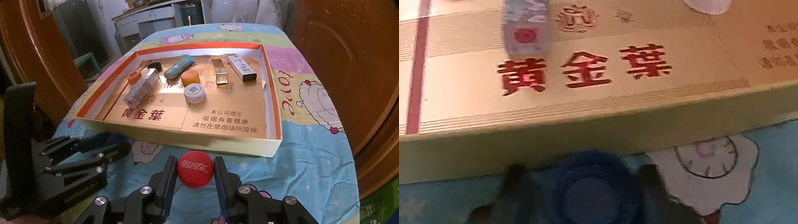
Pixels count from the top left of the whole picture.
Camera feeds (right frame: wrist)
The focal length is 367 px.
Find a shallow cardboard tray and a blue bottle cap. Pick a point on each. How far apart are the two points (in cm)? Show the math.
Shallow cardboard tray: at (589, 141), depth ≈ 11.8 cm
Blue bottle cap: at (592, 200), depth ≈ 11.8 cm
Offset in the image plane ≈ 2.0 cm
Depth offset = 11.8 - 11.8 = 0.0 cm
Distance = sqrt(offset in the image plane^2 + depth offset^2) = sqrt(2.0^2 + 0.0^2) = 2.0 cm
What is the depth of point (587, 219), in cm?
11.4
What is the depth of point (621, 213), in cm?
11.5
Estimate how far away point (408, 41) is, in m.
0.16
